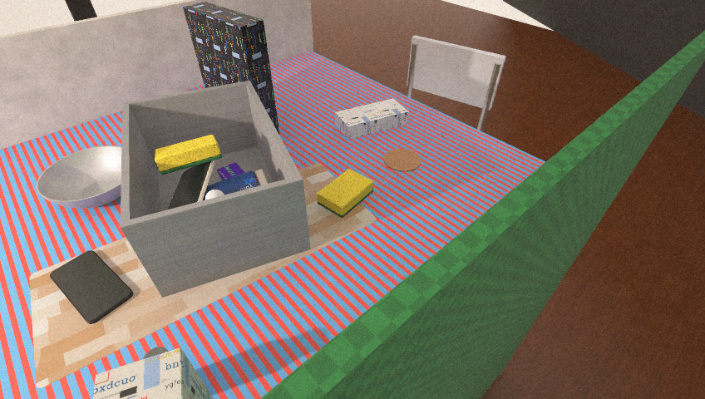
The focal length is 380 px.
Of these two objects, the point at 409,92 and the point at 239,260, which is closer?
the point at 239,260

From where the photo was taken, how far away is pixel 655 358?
1.47 meters

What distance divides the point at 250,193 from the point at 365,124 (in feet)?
1.58

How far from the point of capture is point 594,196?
54.3 cm

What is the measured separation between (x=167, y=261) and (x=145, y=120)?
1.219 ft

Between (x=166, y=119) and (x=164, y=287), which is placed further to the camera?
(x=166, y=119)

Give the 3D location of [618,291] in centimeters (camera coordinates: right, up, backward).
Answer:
(120.9, -41.7, -170.2)

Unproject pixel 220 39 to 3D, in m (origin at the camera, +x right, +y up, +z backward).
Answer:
(-0.292, 0.355, -0.831)

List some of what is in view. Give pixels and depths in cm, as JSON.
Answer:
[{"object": "coaster", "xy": [402, 160], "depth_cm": 90.5}, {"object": "sponge", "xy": [345, 193], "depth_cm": 77.4}, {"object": "bowl", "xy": [83, 178], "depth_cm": 83.0}, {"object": "phone", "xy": [91, 286], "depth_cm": 63.0}]

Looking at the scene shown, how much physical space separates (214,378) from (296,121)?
2.273ft

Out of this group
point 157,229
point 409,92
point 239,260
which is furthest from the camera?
point 409,92

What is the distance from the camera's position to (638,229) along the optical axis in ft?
6.52

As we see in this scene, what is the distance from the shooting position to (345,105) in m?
1.11

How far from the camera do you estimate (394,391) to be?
11.64 inches

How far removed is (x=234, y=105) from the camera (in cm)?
85.3

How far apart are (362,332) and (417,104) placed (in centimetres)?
99.2

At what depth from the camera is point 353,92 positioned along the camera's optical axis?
1.17m

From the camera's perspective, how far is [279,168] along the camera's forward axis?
0.71m
